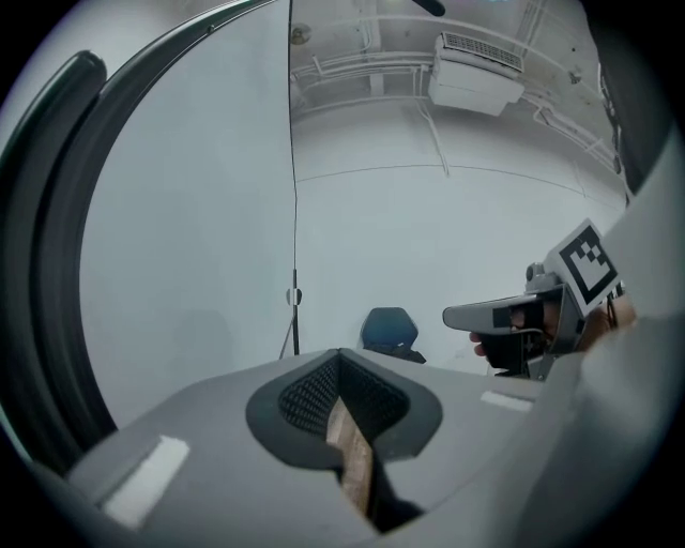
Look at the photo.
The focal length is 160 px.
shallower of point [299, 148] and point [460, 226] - point [460, 226]
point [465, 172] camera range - 1.28 m
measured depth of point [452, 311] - 0.16 m
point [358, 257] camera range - 1.47 m
